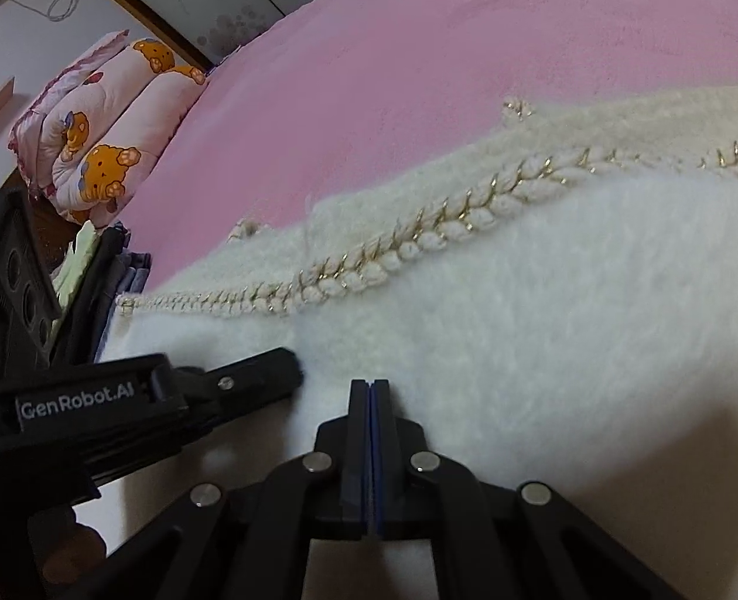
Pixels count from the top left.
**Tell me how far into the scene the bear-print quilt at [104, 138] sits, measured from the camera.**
81.4cm.

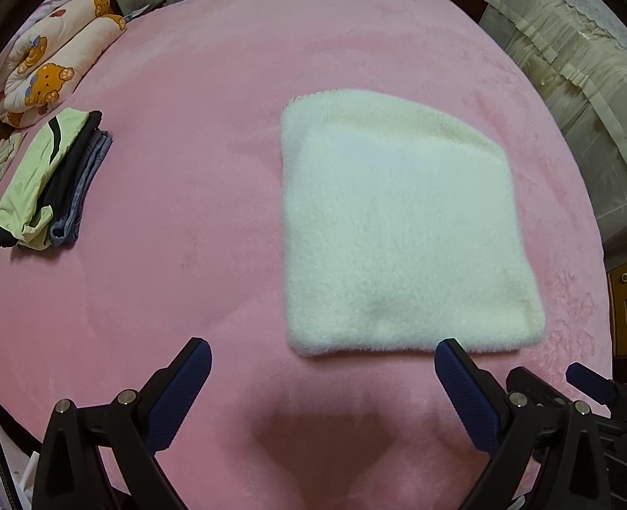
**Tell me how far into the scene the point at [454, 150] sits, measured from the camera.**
30.9cm.

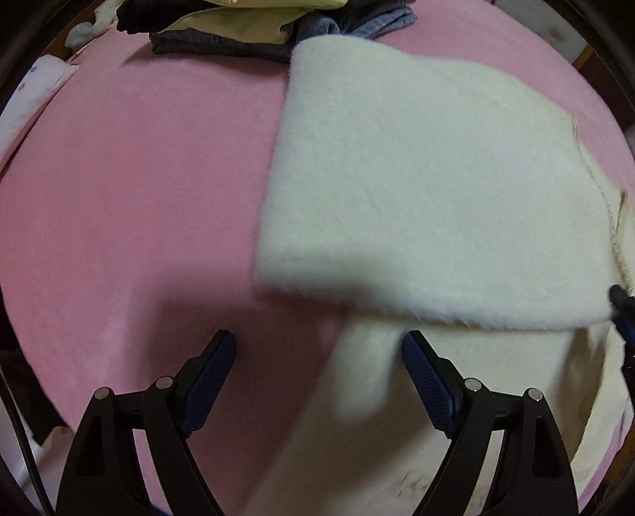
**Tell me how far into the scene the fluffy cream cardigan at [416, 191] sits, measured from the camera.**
11.1cm.

